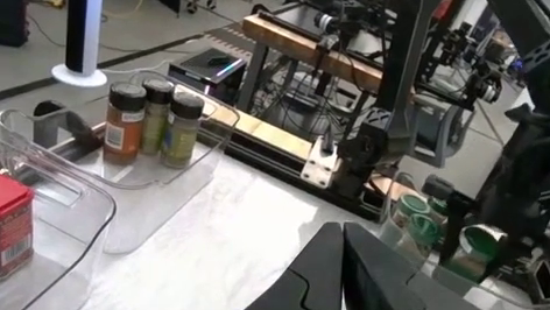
Question: Let me know the depth of the surface at column 455, row 216. In mm, please. Roughly is fine. Tell me briefly.
Answer: Around 443 mm.

Question: Please compute the straight-line distance between the surface at column 455, row 216 and the surface at column 1, row 177. In mm, please. Roughly is fine. Tell me briefly.
Answer: That's roughly 473 mm.

Question: Check whether the distance from the camera to the surface at column 53, row 69 exceeds 1000 mm. Answer yes or no.
Answer: Yes.

Question: What distance separates the surface at column 314, row 190 from the camera? In mm, please. Roughly is fine. Tell me briefly.
Answer: Roughly 638 mm.

Question: What distance is the surface at column 1, row 177 from the camera at? In mm, please. Roughly is fine. Tell me briefly.
Answer: Looks like 353 mm.

